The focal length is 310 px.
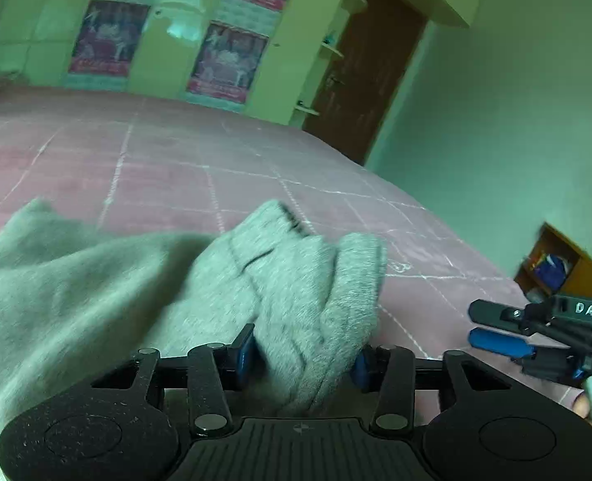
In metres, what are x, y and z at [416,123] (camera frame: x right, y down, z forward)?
(1.144, -1.143, 2.677)

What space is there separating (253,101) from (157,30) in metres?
0.788

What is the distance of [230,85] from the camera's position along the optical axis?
172.9cm

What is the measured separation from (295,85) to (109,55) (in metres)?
1.210

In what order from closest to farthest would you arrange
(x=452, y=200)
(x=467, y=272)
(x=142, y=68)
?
(x=467, y=272) < (x=142, y=68) < (x=452, y=200)

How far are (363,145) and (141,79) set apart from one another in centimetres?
219.5

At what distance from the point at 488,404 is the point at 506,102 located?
277.6cm

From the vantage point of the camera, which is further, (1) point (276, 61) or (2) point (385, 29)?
(2) point (385, 29)

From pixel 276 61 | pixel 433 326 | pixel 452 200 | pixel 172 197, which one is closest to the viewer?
pixel 433 326

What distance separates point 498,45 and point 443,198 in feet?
5.206

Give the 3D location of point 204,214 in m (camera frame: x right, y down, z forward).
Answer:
(-0.124, -0.036, 0.406)

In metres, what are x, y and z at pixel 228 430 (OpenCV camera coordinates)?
(-0.015, 0.042, 0.059)

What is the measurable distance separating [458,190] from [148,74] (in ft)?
7.965

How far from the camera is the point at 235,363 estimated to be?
9.6 centimetres

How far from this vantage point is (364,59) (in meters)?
2.424

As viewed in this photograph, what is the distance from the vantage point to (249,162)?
2.207ft

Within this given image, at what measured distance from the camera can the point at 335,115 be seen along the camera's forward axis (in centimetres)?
265.9

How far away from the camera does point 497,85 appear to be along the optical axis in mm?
1970

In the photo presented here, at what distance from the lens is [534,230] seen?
5.944ft

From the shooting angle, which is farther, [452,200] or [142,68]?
[452,200]

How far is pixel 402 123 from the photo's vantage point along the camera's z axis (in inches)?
110.73

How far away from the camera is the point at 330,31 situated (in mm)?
2093
